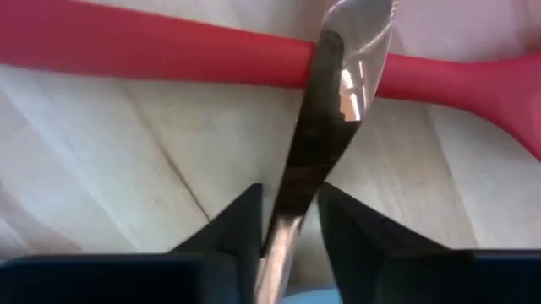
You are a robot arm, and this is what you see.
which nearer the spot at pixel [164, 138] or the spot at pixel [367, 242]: the spot at pixel [367, 242]
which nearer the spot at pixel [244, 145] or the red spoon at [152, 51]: the red spoon at [152, 51]
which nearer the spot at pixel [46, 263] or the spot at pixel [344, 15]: the spot at pixel [46, 263]
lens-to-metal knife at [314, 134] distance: 8.6 cm
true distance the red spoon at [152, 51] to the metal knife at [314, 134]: 5.4 cm
